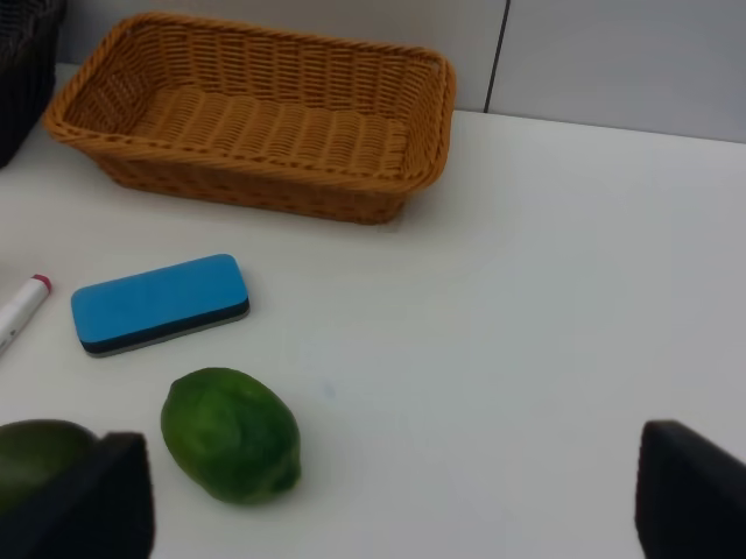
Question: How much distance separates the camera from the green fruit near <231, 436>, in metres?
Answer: 0.355 metres

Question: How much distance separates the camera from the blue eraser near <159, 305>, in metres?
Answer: 0.459 metres

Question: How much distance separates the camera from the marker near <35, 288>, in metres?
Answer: 0.475 metres

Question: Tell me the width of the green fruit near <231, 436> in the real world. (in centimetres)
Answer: 5.9 centimetres

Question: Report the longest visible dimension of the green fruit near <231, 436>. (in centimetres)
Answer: 8.4 centimetres

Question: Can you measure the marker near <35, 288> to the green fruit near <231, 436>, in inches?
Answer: 8.2 inches

